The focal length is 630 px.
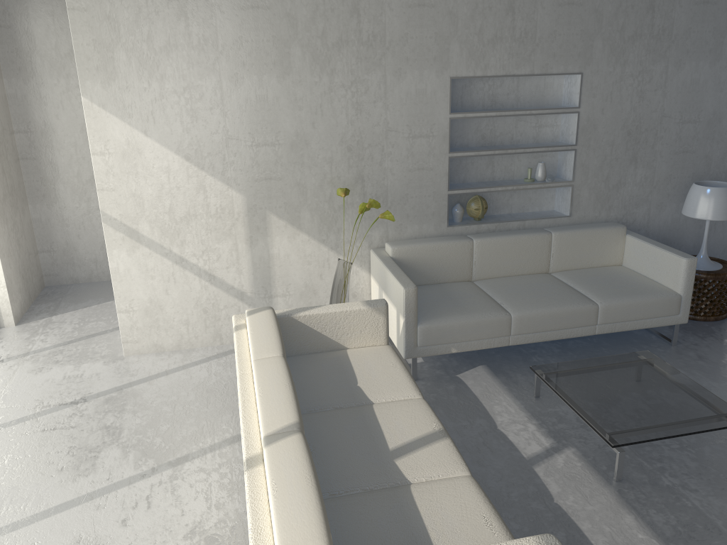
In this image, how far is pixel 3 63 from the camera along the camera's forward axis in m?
4.86

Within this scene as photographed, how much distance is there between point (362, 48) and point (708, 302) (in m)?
2.91

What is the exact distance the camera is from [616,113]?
4.34m

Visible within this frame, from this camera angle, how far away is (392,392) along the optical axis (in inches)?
112

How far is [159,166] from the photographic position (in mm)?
3786

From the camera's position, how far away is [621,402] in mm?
3057

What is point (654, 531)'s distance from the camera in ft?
8.18

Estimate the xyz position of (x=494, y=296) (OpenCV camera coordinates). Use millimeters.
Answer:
(819, 153, 3936)

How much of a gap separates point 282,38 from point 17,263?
2755 mm

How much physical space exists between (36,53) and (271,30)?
2.35 meters

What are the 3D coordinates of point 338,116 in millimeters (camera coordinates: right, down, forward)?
(-157, -973, 3929)

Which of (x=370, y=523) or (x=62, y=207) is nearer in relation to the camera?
(x=370, y=523)

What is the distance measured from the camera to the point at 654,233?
4.72m

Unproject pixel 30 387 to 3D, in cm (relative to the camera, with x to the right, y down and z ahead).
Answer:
(-198, 68, 373)

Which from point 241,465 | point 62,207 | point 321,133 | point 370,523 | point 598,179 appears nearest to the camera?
point 370,523

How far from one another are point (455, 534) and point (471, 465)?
38.2 inches

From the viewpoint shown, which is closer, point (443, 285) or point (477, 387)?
point (477, 387)

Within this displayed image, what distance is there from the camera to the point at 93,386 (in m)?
3.73

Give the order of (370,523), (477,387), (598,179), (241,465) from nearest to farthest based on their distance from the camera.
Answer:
(370,523)
(241,465)
(477,387)
(598,179)

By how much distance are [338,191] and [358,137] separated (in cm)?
39

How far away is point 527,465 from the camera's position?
2.91 metres

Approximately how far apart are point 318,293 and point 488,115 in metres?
1.63

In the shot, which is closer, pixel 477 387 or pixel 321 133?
pixel 477 387
